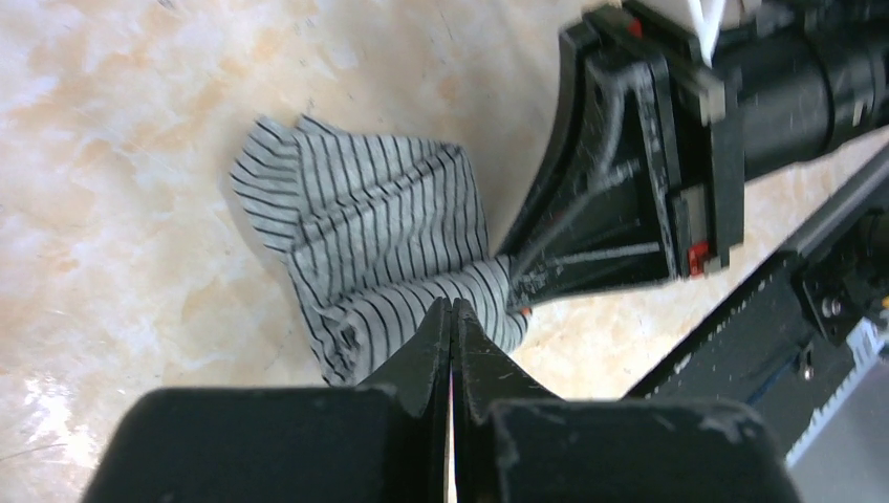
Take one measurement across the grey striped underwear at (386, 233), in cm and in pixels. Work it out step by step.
Actual size ≈ 9.9 cm
Endpoints: (289, 273), (478, 197)
Apparent size = sqrt((478 - 289)^2 + (273 - 197)^2) = 204 px
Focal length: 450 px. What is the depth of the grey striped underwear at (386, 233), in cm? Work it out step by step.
Distance = focal length * actual size / apparent size = 450 * 9.9 / 204 = 21.8 cm
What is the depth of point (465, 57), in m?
0.241
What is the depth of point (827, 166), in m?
0.365
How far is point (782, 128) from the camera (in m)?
0.149
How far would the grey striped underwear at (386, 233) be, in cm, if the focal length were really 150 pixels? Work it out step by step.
Distance = focal length * actual size / apparent size = 150 * 9.9 / 204 = 7.3 cm
